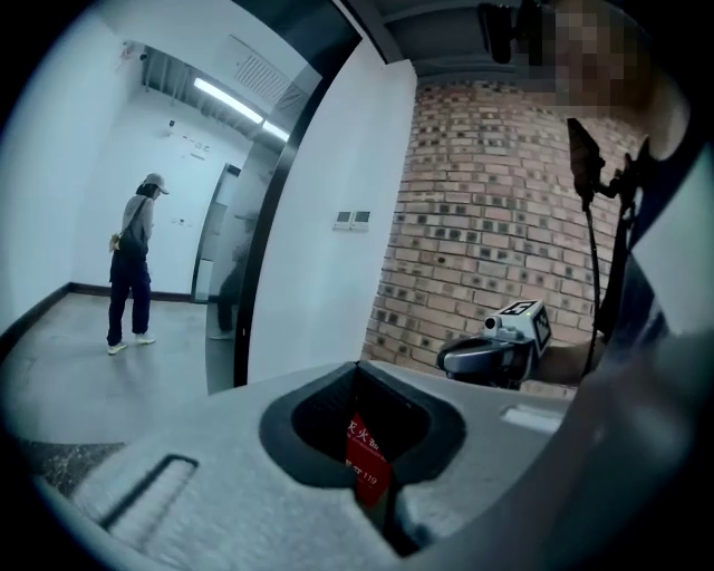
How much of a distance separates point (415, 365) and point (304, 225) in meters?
0.747

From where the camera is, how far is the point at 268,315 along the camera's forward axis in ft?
1.811

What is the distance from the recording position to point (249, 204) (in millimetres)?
493

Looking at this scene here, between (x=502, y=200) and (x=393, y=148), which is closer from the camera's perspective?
(x=502, y=200)

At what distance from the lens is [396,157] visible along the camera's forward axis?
2.586 ft

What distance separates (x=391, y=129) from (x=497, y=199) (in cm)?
66.6

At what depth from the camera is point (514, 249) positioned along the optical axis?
52.7 centimetres

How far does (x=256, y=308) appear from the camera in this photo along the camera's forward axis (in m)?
0.511

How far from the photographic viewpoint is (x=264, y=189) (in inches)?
17.56

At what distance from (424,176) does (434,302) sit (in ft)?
2.064

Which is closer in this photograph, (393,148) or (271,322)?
(271,322)

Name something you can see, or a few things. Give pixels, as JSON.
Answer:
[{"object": "person", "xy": [132, 262]}]

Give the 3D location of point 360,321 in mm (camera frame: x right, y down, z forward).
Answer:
(9, 203, 783)

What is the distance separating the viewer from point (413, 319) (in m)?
0.711

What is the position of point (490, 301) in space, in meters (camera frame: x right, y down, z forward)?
(0.519, 0.090, 0.563)

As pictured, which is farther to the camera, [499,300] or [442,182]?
[442,182]

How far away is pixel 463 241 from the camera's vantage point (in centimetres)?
63.8

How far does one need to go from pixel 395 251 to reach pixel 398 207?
9.07 inches
